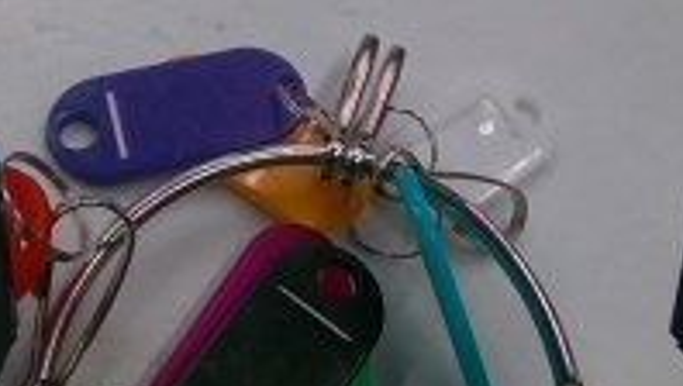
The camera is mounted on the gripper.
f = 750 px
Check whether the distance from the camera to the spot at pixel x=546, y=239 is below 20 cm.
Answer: yes
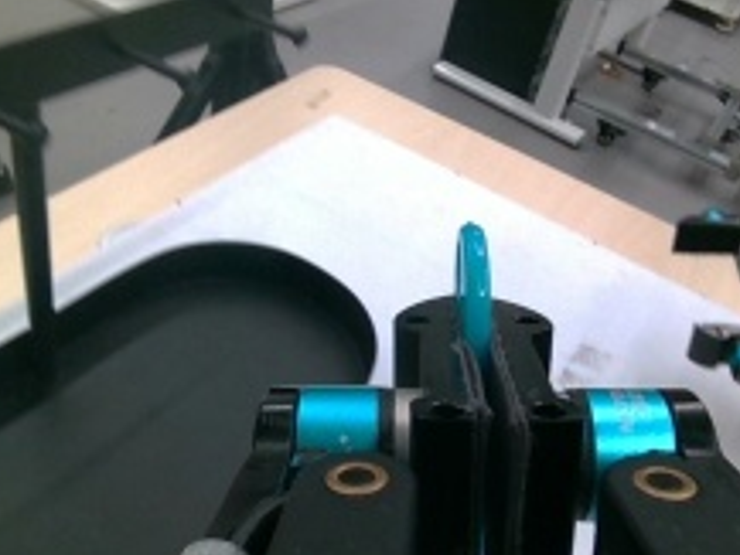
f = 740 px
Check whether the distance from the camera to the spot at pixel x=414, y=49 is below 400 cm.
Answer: yes
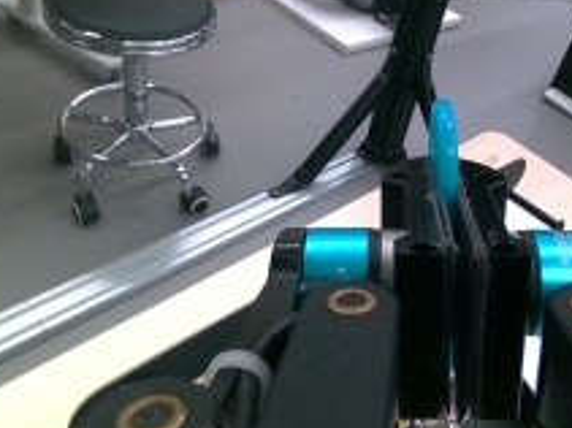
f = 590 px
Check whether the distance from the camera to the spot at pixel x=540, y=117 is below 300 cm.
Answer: yes
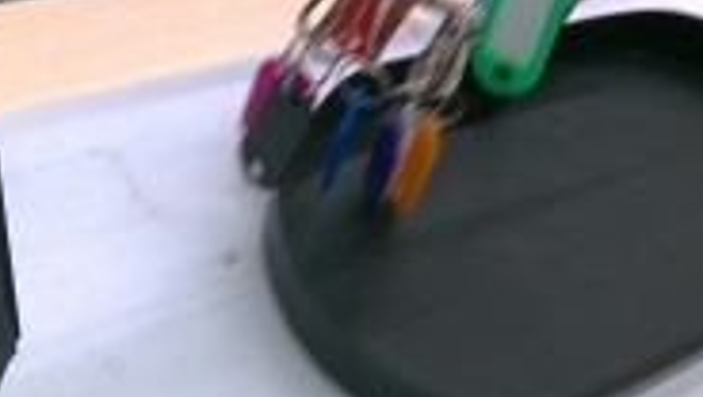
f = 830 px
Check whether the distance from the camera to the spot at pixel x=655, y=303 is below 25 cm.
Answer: no
